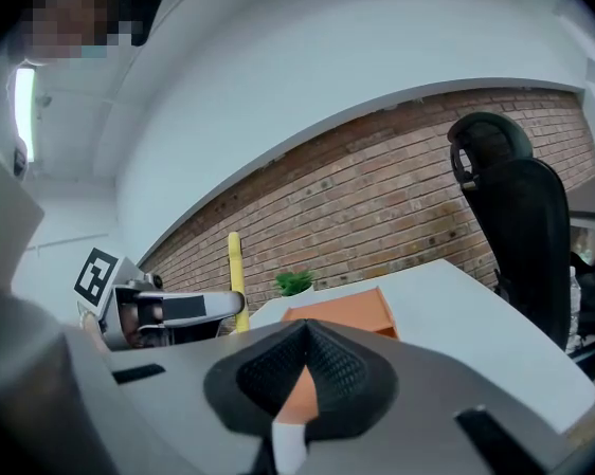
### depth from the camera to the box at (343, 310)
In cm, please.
32.6 centimetres.

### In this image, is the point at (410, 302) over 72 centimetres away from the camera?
Nope.

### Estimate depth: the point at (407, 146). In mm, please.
587 millimetres.

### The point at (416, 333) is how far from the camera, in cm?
24.2 centimetres.

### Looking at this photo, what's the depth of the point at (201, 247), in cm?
120.1 centimetres.

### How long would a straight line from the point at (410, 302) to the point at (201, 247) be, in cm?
137.5 centimetres.

